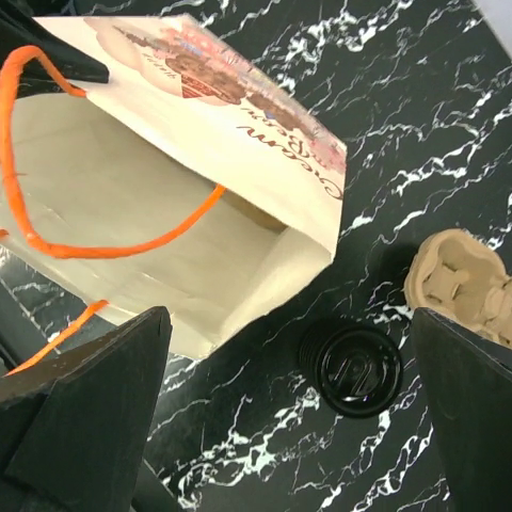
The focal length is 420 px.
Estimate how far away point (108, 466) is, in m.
0.10
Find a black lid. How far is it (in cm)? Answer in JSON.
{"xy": [350, 362], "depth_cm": 41.6}
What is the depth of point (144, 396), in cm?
12.3
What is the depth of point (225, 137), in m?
0.24
